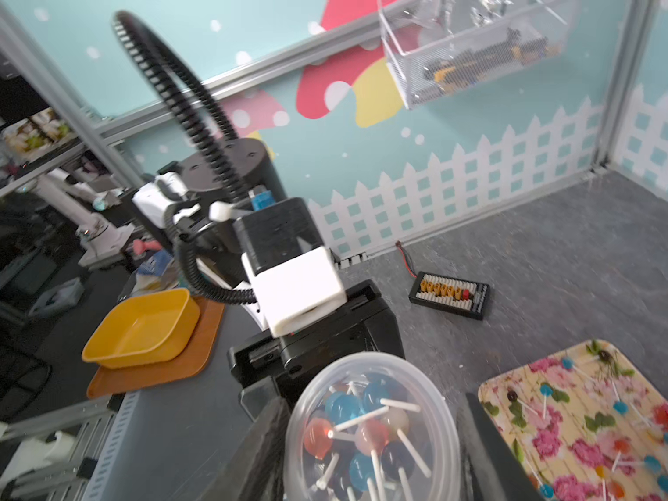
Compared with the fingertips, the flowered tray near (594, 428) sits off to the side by 10.6 inches to the right.
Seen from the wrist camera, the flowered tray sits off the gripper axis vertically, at 9.3 inches down.
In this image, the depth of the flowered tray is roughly 13.6 inches.
